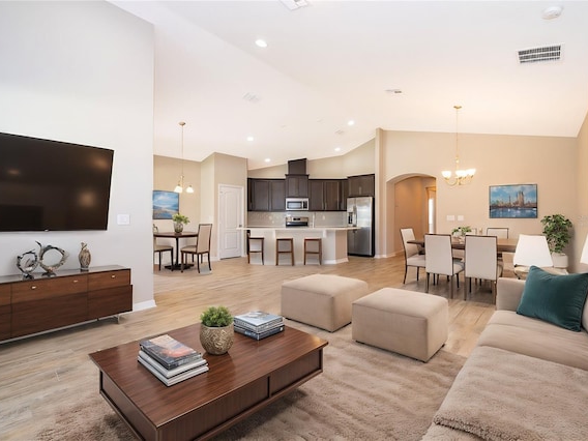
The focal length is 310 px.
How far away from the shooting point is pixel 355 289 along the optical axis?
141 inches

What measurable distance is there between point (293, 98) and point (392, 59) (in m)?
2.59

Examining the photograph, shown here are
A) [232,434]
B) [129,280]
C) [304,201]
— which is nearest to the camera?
[232,434]

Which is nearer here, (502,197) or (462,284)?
(462,284)

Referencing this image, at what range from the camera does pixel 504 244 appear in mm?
4785

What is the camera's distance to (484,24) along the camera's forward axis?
2.97m

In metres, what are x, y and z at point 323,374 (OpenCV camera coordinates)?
(0.22, 1.17, 2.37)

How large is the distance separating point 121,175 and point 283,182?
679 centimetres

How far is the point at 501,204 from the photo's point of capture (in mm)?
6742

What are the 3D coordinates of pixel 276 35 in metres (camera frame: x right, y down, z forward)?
(-0.21, -2.27, 3.81)

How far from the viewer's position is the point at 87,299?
320cm

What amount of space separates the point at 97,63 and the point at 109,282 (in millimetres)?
2513

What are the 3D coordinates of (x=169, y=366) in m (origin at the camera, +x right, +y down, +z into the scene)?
(-0.64, 0.75, 1.58)

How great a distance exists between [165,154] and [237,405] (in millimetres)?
7792

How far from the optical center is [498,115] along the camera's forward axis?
5.46 metres

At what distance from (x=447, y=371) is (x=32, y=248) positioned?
4.06 m

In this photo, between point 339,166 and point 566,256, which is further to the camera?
point 339,166

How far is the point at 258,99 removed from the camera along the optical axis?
6.02 meters

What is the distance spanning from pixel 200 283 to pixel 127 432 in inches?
155

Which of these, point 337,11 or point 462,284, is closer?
point 337,11

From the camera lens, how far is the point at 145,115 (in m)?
3.95

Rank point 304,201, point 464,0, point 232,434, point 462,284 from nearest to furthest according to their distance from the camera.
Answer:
point 232,434 < point 464,0 < point 462,284 < point 304,201

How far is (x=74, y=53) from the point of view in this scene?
333 cm
